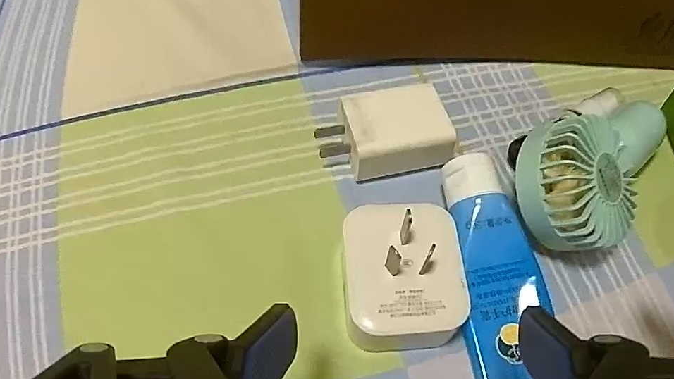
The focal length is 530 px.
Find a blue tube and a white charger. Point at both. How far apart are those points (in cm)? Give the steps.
Blue tube: pixel (495, 281), depth ~ 22.9 cm
White charger: pixel (393, 132), depth ~ 25.3 cm
Gap in the image plane ~ 8.2 cm
Depth gap = 25.3 - 22.9 = 2.4 cm
Total distance = sqrt(gap in the image plane**2 + depth gap**2) = sqrt(8.2**2 + 2.4**2) = 8.5 cm
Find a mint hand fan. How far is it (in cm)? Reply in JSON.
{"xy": [587, 182], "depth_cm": 22.5}
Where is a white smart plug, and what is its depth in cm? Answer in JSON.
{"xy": [404, 277], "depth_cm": 20.8}
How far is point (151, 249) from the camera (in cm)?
22.6
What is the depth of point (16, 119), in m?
0.248
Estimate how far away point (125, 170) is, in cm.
24.5
